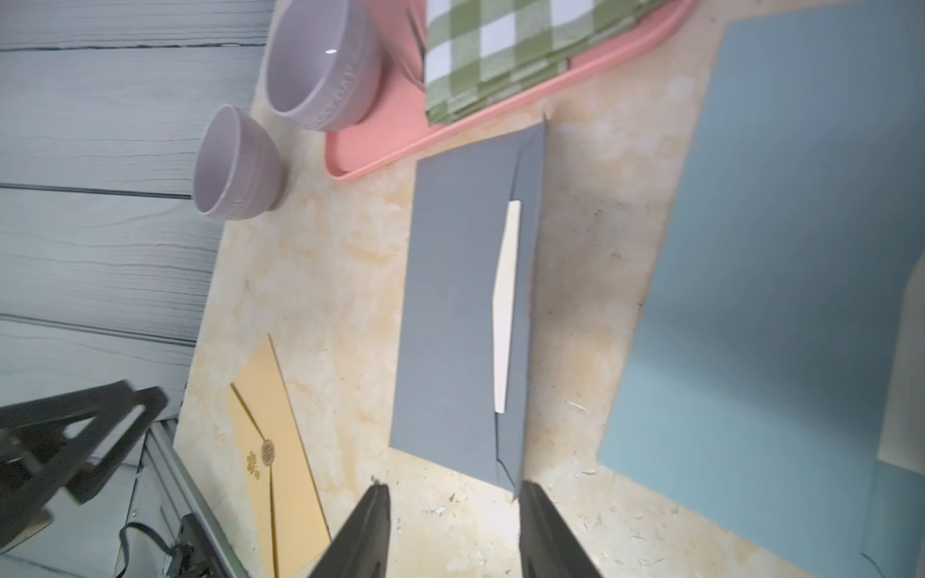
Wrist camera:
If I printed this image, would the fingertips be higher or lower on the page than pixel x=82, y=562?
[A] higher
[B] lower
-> A
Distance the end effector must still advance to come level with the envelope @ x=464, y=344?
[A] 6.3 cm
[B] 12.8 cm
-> B
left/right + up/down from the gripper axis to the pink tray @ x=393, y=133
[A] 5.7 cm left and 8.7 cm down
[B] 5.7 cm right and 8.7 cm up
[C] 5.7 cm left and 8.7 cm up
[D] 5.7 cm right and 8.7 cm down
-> C
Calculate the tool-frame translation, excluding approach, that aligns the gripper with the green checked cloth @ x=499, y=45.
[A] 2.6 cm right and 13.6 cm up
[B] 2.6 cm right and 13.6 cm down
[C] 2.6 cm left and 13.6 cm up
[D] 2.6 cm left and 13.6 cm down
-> A
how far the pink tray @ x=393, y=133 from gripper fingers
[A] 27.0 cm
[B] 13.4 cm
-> A
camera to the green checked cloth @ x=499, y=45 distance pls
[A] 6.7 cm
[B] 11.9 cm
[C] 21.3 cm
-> C
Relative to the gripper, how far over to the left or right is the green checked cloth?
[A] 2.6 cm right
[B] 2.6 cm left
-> A
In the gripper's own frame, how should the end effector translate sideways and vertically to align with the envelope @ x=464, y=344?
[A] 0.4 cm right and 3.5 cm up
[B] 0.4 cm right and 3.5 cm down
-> B
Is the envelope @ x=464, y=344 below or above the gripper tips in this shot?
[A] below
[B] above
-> B
